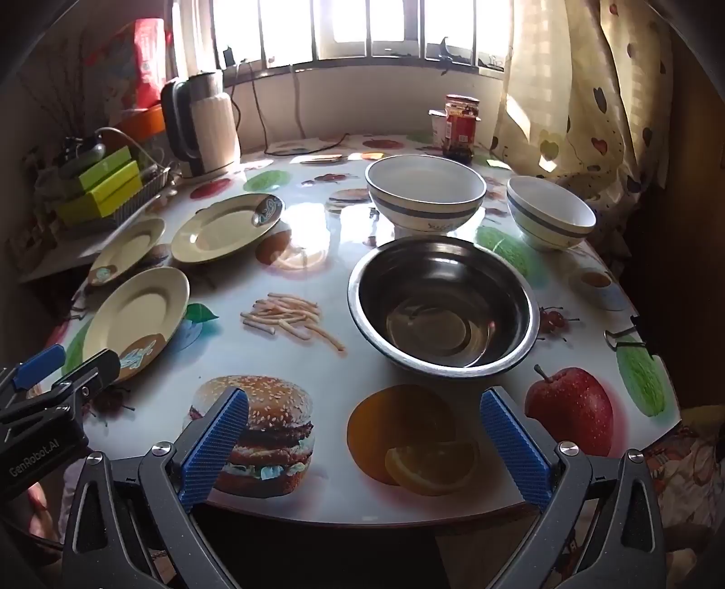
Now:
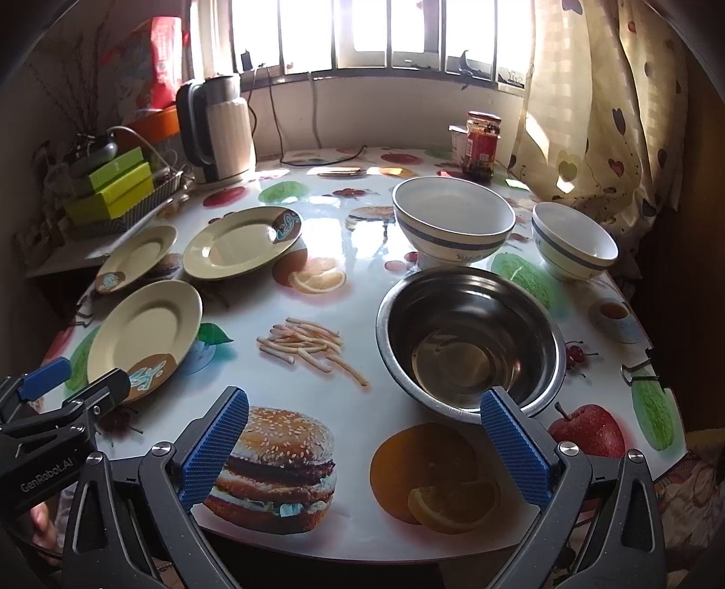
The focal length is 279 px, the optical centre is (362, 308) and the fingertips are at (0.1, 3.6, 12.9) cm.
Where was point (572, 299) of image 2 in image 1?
[552, 268]
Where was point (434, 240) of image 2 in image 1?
[406, 212]
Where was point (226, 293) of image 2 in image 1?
[212, 275]
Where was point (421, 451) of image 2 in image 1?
[397, 411]
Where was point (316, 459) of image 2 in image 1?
[295, 421]
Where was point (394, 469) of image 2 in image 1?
[370, 429]
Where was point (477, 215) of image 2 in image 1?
[447, 186]
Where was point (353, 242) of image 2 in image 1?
[337, 224]
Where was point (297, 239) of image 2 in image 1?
[278, 221]
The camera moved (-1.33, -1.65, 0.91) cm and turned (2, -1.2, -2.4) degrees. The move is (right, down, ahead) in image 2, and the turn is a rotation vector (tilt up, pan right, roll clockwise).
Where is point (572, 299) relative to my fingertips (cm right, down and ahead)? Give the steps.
Match in image 1: (552, 268)
Lens distortion: too large to triangulate
Depth by eye ~ 23.4 cm
Right of the camera ~ 22.3 cm
Down from the camera ~ -0.9 cm
Offset = (right, down, depth) - fingertips = (22.3, -0.9, 23.4) - (0.1, 3.6, 12.9) = (22.2, -4.5, 10.5) cm
Between the fingers? no
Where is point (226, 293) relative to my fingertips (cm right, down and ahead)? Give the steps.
Match in image 1: (212, 275)
Lens distortion: too large to triangulate
Depth by eye ~ 24.9 cm
Right of the camera ~ -13.2 cm
Down from the camera ~ -1.4 cm
Offset = (right, down, depth) - fingertips = (-13.2, -1.4, 24.9) - (0.1, 3.6, 12.9) = (-13.3, -5.0, 12.0) cm
Between the fingers? no
